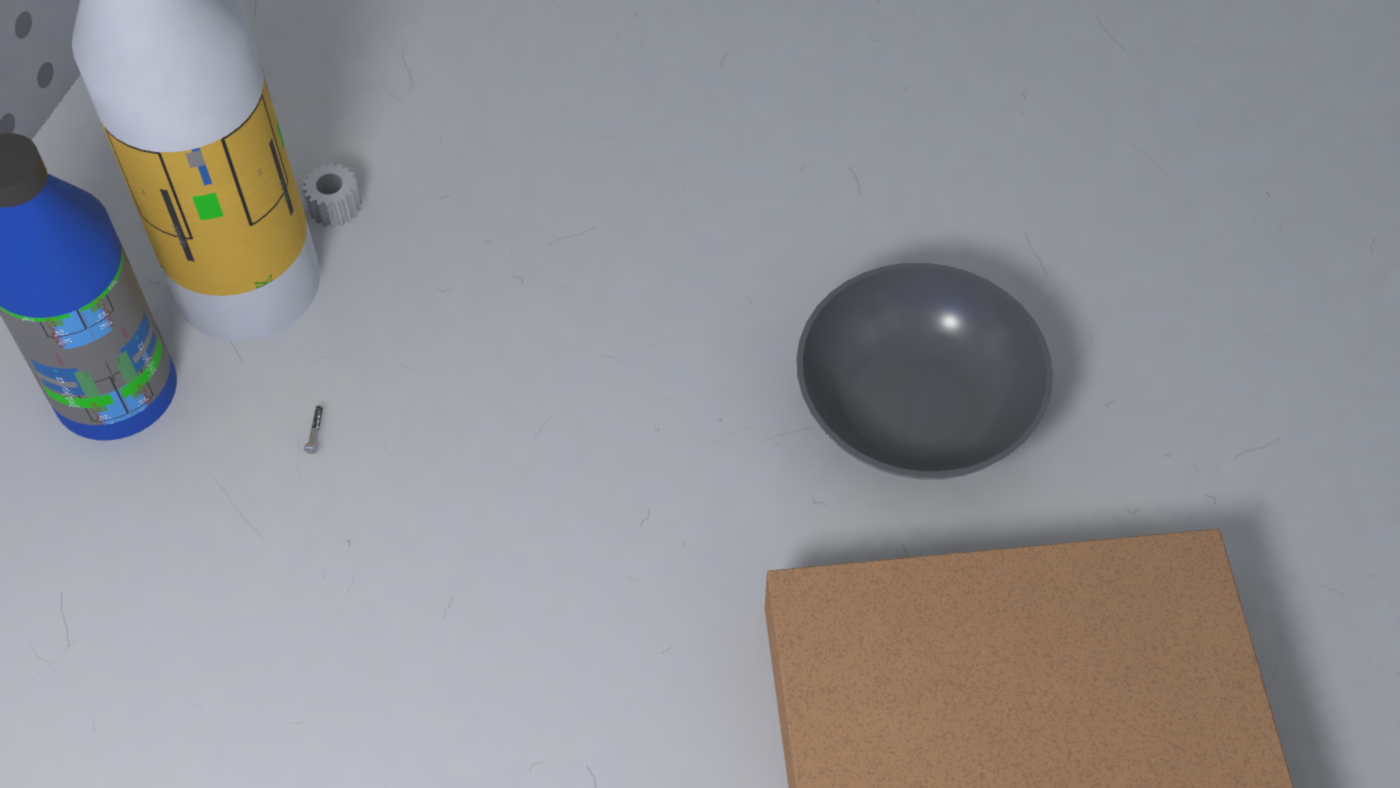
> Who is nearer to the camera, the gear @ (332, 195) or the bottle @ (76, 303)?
the bottle
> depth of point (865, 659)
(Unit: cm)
approx. 81.7 centimetres
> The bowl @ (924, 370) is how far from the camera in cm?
approx. 94.1 centimetres
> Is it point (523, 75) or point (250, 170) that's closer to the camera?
point (250, 170)
